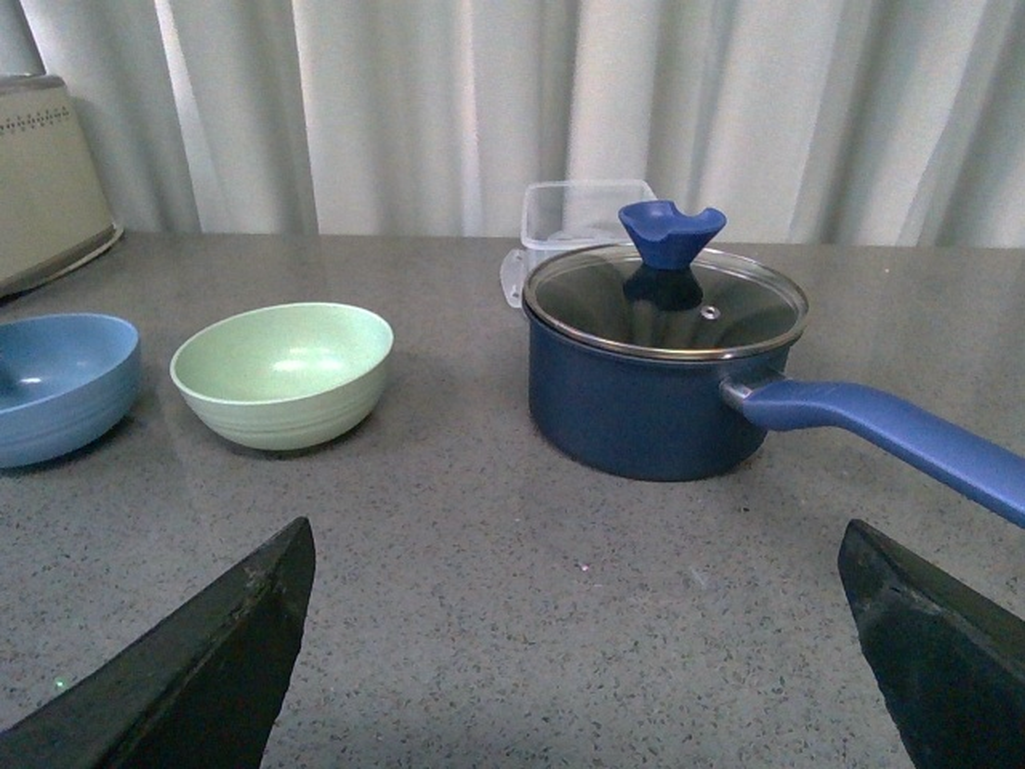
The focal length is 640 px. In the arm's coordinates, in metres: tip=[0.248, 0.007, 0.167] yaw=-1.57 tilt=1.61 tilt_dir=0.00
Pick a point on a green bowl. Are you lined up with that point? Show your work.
Green bowl: at (284, 370)
Where the gripper would land, going straight down: below the image
Error right in the image ≈ -0.175 m
Error up in the image ≈ 0.329 m
Image right, in the arm's axes = (cos(yaw), sin(yaw)) = (cos(-1.57), sin(-1.57)) = (0.001, -1.000)
Image up, in the arm's axes = (-sin(yaw), cos(yaw)) = (1.000, 0.001)
Move = error right · image right + error up · image up = -0.175 · (0.001, -1.000) + 0.329 · (1.000, 0.001) = (0.329, 0.175) m
New position = tip + move = (0.248, 0.007) + (0.329, 0.175) = (0.577, 0.182) m
Distance to move = √(0.329² + 0.175²) = 0.373 m
Lined up (within 0.02 m)? 0.373 ≥ 0.02, so no
